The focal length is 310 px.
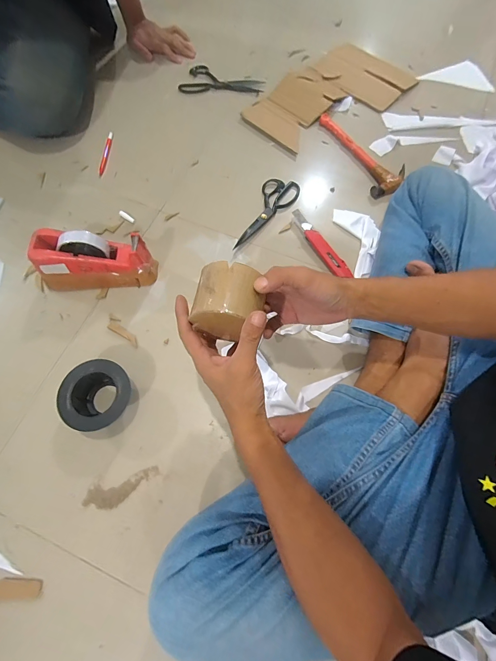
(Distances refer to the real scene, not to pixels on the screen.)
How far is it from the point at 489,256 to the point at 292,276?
13.64 inches

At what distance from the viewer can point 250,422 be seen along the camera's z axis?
1.091ft

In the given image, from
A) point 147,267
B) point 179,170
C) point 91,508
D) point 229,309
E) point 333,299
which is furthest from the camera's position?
point 179,170

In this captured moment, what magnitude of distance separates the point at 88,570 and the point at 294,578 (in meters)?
0.333

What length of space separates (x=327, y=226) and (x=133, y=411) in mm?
529

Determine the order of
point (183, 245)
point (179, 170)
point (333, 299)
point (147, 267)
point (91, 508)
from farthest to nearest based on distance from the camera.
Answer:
point (179, 170), point (183, 245), point (147, 267), point (91, 508), point (333, 299)

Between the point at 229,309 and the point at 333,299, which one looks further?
the point at 333,299

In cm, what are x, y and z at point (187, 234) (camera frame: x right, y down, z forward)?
(-12.7, -20.0, 65.2)

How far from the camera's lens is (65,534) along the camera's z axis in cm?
46.4

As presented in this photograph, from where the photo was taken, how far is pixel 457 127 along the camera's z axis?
0.786 metres

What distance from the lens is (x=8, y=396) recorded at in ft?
1.794

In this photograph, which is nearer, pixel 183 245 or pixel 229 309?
pixel 229 309

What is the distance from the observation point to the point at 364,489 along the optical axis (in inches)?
14.53

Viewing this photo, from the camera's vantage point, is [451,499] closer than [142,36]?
Yes

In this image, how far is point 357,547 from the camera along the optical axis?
0.310 metres

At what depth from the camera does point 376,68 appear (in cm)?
84.1

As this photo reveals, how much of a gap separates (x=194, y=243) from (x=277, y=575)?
0.553 meters

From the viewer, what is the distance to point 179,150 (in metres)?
0.765

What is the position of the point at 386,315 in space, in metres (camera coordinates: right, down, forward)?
(0.171, -0.019, 0.386)

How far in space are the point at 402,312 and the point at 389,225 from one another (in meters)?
0.271

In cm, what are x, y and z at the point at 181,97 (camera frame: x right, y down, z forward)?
(-17.8, -62.2, 83.6)

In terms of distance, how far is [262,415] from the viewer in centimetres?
34.6

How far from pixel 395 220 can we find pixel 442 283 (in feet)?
0.841
